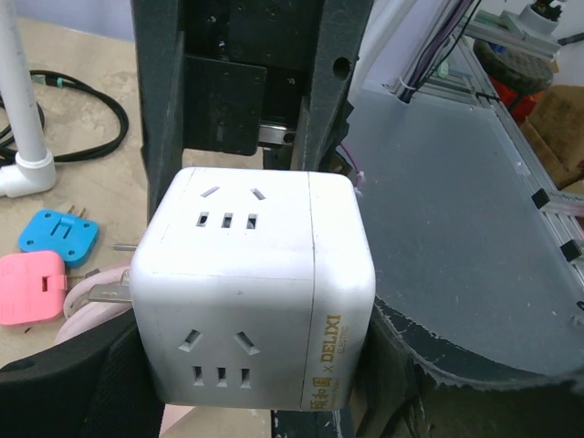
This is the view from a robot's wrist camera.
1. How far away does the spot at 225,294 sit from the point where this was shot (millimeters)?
87 mm
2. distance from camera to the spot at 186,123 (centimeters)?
19.7 cm
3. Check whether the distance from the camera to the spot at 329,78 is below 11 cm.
no
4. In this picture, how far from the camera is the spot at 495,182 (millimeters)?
722 mm
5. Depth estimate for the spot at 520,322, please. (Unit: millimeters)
532 mm
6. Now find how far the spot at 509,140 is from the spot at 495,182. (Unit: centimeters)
18.8 cm
